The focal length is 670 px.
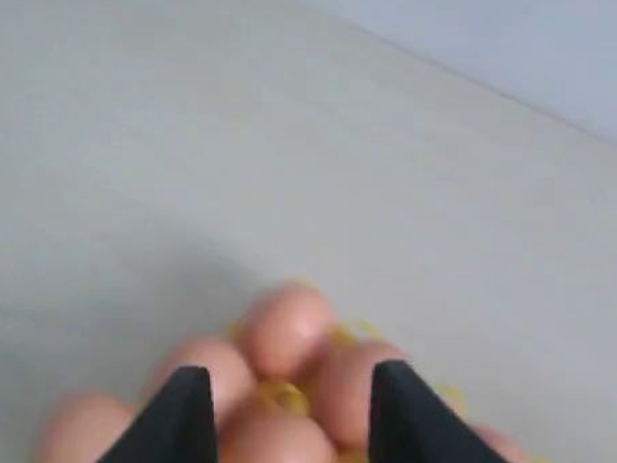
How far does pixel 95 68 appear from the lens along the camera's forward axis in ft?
1.69

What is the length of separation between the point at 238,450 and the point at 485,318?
0.17m

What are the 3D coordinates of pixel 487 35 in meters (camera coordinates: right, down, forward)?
(0.126, -0.138, 0.478)

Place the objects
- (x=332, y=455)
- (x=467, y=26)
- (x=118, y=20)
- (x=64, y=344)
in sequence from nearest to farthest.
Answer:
(x=332, y=455) → (x=64, y=344) → (x=467, y=26) → (x=118, y=20)

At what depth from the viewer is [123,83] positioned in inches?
19.78

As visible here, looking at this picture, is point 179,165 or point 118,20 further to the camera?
point 118,20

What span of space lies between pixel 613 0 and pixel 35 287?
372 mm

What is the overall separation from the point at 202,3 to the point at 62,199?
255mm

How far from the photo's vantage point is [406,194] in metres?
0.42

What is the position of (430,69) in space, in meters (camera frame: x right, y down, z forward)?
(0.093, -0.123, 0.512)

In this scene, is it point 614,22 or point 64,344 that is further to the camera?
point 614,22

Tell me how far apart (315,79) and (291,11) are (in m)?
0.10

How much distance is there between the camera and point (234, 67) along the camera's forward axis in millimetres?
517

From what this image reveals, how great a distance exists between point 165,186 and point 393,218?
0.477 feet

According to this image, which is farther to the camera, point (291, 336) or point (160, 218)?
point (160, 218)

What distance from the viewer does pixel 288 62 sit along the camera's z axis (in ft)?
1.70

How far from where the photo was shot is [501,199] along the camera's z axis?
0.42m

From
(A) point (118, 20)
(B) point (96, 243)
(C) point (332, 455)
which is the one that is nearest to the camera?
(C) point (332, 455)

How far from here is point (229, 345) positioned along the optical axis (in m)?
0.27

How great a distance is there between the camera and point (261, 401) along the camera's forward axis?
0.26 m

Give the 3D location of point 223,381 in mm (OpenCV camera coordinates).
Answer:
(-33, 58, 258)

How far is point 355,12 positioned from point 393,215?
22.4cm

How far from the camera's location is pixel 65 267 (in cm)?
37.7
